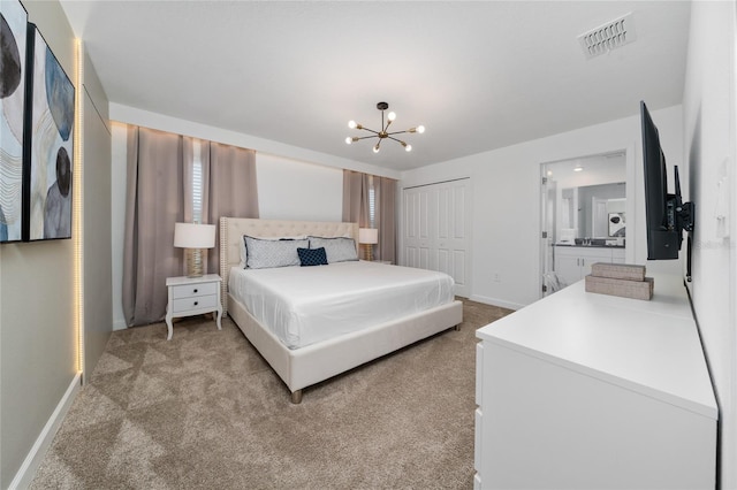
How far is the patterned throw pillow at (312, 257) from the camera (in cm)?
362.3
